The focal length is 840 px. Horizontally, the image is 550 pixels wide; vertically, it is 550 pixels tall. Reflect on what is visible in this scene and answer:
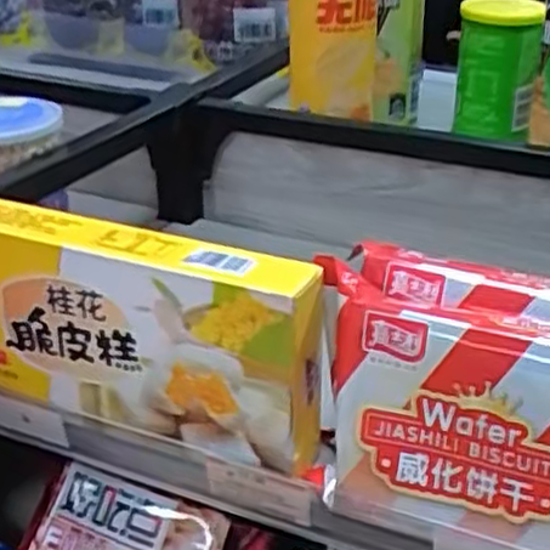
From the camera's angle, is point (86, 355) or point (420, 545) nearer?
point (420, 545)

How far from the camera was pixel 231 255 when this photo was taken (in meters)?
0.394

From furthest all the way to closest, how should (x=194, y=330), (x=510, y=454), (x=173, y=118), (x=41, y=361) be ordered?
(x=173, y=118)
(x=41, y=361)
(x=194, y=330)
(x=510, y=454)

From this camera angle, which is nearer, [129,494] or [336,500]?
[336,500]

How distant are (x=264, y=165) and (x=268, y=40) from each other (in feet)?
0.706

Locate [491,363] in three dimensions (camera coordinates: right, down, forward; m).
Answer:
(0.094, 0.039, 0.366)

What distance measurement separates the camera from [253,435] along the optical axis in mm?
408

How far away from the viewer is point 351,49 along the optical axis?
1.971ft

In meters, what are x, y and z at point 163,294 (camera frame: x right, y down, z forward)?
(-0.051, 0.009, 0.394)

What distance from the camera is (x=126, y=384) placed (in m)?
0.427

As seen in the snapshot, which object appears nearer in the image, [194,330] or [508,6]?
[194,330]

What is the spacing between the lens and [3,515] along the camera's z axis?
0.680m

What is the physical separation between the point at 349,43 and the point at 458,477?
34.3cm

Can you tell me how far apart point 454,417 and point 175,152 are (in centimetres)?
37.9

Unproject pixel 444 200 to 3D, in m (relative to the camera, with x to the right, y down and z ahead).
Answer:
(0.122, -0.053, 0.599)

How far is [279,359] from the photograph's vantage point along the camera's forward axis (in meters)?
0.382

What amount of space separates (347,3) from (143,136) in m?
0.198

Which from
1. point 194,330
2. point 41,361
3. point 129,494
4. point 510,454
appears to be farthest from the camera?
point 129,494

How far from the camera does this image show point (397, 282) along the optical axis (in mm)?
402

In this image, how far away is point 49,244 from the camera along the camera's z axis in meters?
0.409

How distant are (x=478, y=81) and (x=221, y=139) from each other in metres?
0.212

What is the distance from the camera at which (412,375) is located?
0.370 m

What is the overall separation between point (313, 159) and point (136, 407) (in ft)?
0.869
